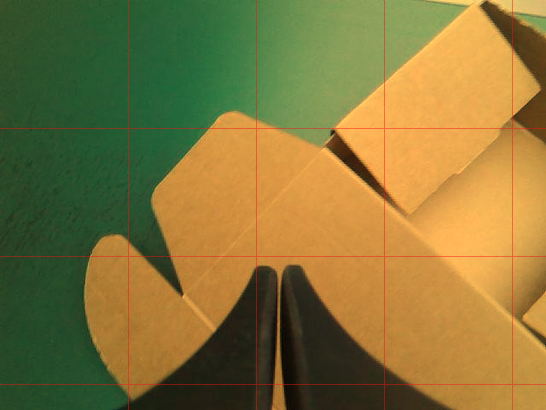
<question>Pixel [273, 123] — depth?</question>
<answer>473 mm</answer>
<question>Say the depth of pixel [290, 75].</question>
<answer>497 mm</answer>
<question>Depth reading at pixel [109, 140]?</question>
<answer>482 mm</answer>
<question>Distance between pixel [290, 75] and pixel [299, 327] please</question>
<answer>441 mm</answer>
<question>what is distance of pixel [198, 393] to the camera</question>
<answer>63 mm</answer>
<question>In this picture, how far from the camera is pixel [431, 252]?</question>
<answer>285 mm</answer>
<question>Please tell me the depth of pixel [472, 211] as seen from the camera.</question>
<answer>422 mm</answer>
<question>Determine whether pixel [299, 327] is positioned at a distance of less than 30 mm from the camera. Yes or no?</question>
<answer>no</answer>
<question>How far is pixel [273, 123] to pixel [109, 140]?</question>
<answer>187 mm</answer>
